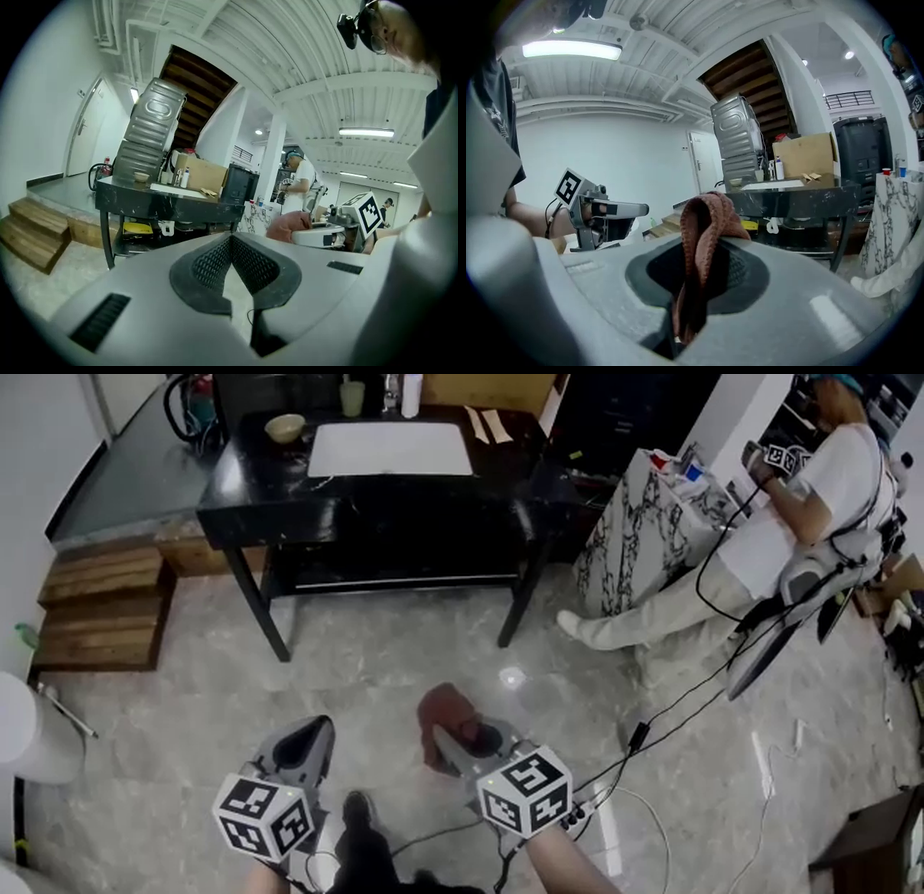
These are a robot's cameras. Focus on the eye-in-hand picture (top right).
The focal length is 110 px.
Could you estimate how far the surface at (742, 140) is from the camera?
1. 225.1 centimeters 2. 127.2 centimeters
2.
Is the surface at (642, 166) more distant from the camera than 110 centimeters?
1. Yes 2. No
1.
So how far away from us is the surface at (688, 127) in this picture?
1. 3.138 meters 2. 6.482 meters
1.
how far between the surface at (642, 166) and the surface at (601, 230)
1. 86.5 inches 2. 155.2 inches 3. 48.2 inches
1.
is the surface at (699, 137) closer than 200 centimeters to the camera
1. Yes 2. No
2.
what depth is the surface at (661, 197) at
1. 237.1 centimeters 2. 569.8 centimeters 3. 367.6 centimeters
1.
